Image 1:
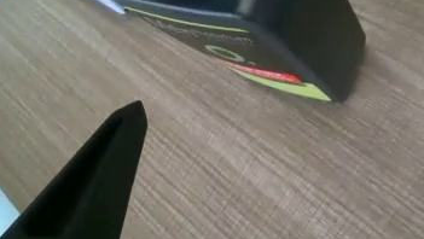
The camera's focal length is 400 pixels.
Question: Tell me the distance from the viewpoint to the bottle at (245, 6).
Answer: 111 mm

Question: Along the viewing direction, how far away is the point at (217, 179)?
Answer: 220 mm

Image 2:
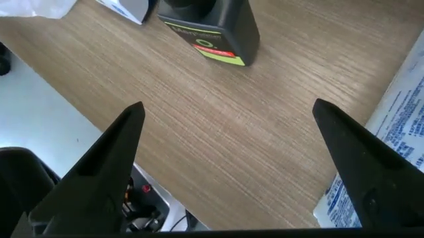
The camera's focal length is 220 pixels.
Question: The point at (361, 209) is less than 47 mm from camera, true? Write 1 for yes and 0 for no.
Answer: 0

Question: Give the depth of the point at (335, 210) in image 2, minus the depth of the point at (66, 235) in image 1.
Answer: 101 mm

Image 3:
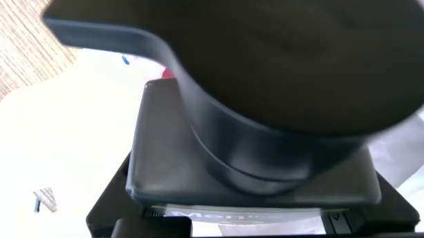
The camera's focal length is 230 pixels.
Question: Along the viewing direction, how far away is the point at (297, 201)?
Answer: 64 mm

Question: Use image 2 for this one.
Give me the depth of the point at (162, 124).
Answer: 279 mm

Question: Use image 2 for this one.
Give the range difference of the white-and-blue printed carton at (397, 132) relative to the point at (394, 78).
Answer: -51 mm

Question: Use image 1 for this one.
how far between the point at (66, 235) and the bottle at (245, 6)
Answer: 73 mm

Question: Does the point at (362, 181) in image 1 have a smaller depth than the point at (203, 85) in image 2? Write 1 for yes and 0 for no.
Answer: 1

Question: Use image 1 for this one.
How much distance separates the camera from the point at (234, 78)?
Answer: 229 mm

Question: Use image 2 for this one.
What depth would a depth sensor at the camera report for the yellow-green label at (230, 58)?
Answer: 228 mm

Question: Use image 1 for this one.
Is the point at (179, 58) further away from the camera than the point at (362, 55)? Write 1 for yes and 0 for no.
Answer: 1

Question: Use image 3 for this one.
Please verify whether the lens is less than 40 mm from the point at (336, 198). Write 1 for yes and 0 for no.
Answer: 0

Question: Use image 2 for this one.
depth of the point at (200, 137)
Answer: 262 mm

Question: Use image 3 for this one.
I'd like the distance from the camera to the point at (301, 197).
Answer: 64 mm

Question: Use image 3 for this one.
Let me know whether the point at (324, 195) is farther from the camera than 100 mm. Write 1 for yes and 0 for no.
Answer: 0

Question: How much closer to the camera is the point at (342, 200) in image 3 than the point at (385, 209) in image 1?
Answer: 108 mm

